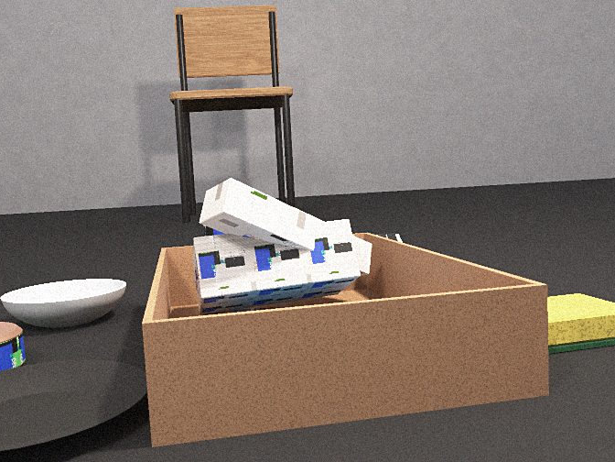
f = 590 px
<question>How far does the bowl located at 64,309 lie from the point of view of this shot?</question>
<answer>24.1 inches</answer>
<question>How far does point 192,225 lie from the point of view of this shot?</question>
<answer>76.0 inches</answer>
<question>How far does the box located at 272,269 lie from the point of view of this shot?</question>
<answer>23.5 inches</answer>
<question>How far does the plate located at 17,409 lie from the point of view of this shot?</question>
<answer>15.9 inches</answer>
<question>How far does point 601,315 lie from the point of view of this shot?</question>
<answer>19.4 inches</answer>
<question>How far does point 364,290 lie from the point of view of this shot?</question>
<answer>29.8 inches</answer>
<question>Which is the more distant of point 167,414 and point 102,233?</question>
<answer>point 102,233</answer>
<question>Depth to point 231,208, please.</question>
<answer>21.9 inches</answer>
